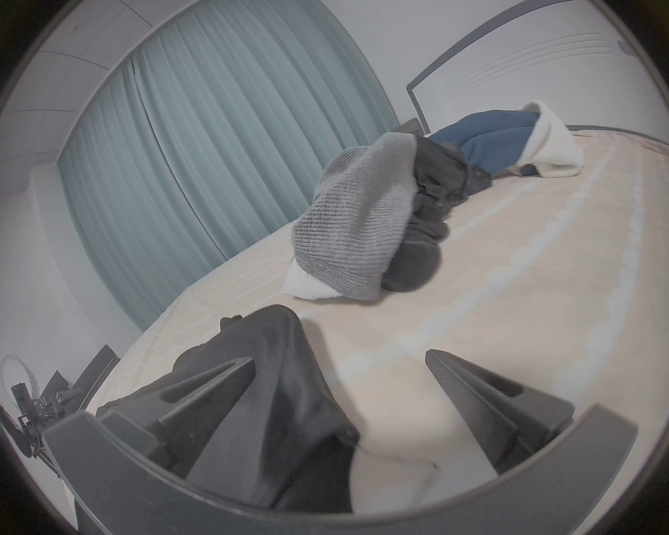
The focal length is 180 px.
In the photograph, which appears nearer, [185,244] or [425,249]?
[425,249]

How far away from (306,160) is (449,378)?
1.41 metres

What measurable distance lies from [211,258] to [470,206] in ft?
5.38

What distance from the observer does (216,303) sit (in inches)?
14.86

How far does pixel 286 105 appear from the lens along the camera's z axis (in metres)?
1.03

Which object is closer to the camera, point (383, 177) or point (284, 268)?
point (383, 177)

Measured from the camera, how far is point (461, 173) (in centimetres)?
20.8

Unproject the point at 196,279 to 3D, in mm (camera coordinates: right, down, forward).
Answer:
(-1203, 103, 1391)

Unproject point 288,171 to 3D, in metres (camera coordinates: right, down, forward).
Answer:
(-0.322, -0.677, 1.198)

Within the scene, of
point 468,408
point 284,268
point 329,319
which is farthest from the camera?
point 284,268

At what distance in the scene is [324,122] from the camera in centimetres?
111.9

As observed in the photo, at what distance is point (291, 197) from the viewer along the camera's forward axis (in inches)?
49.82

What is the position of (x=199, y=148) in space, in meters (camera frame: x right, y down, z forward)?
(-0.996, -0.872, 1.021)

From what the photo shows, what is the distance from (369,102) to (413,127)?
1.447ft

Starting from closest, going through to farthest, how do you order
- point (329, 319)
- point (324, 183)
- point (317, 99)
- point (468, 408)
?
1. point (468, 408)
2. point (329, 319)
3. point (324, 183)
4. point (317, 99)

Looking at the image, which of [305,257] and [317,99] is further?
[317,99]

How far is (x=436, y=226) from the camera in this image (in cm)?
16.5

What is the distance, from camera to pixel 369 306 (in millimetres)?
145

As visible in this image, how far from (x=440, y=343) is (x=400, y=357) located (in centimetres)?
2.4

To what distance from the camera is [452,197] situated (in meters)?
0.21

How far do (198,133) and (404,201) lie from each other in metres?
1.63

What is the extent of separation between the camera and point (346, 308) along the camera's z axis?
15.6cm

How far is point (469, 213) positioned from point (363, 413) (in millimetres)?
231
